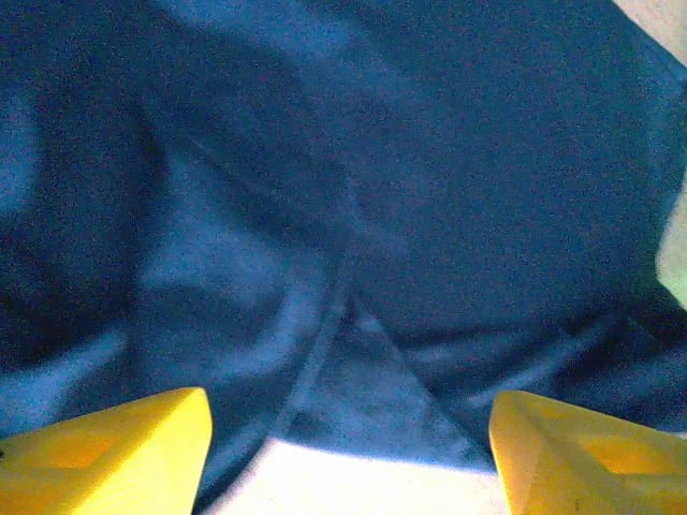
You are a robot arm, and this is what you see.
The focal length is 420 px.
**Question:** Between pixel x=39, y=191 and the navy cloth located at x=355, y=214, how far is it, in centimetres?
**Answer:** 13.6 cm.

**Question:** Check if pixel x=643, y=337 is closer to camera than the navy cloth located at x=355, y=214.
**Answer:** No.

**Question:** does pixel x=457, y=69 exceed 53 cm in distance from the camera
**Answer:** No.

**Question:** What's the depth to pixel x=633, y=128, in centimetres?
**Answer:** 30.2 cm.

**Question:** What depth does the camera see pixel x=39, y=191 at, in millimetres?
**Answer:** 154 mm.

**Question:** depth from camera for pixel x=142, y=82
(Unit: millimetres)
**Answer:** 171 mm.

